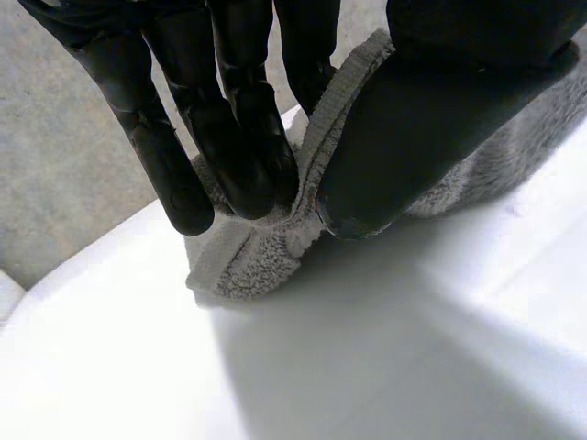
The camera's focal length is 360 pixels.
the surface at (47, 33) / the surface at (112, 215) distance (millimetres):
263
sensor-to-surface at (47, 33) distance (millimetres):
477
the surface at (58, 226)/the surface at (96, 335) farther from lens:
surface at (58, 226)
the surface at (71, 101) camera distance (millimetres):
507
range to the surface at (112, 215) (millimetres):
569
